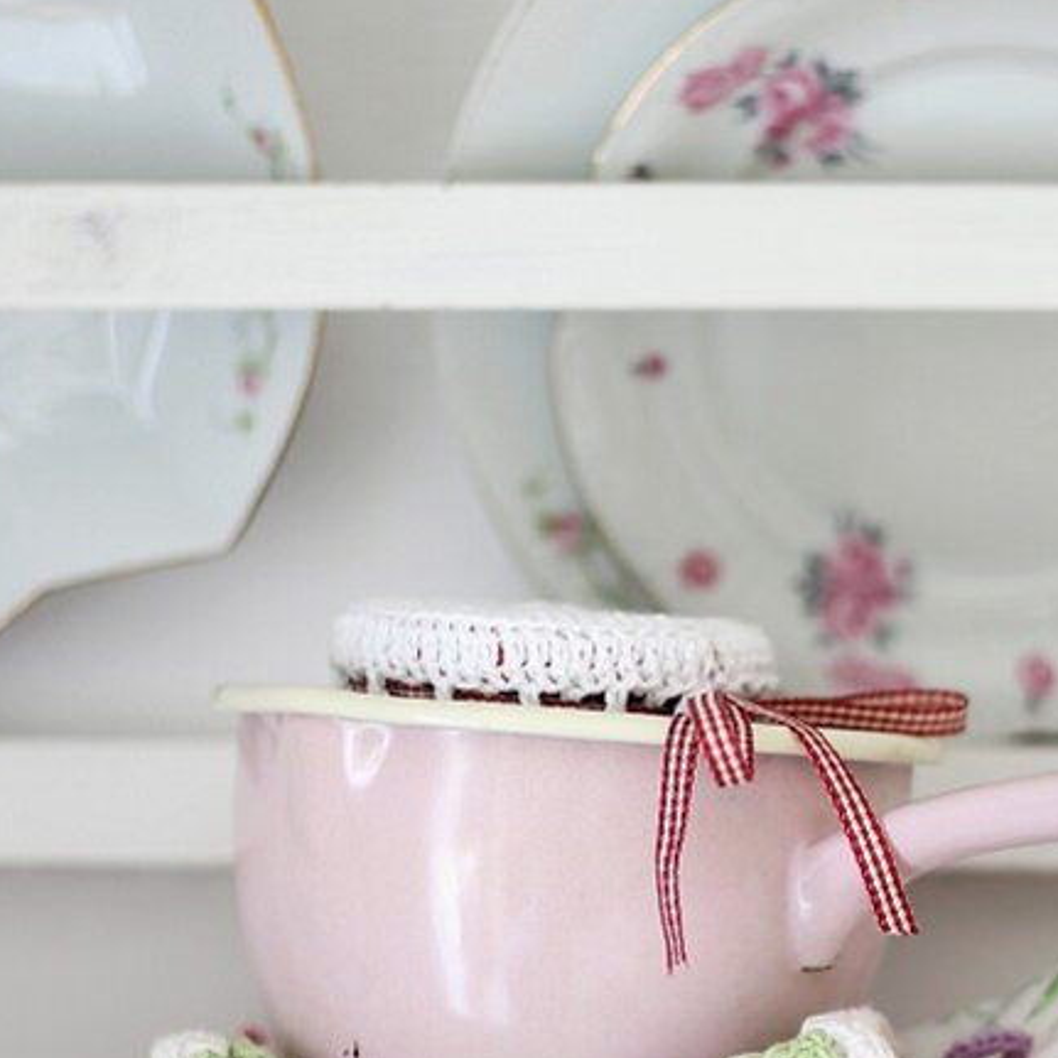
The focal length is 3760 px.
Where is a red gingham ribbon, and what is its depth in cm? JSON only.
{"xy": [838, 779], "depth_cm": 80.6}
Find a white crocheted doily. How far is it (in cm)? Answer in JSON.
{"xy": [548, 651], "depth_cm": 81.6}
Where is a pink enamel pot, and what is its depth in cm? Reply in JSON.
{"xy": [553, 907], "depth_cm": 81.9}
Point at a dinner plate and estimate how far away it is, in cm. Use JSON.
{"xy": [992, 420], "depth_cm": 103.3}
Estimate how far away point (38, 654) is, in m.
1.045
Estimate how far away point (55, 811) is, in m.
0.999
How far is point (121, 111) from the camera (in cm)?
99.1
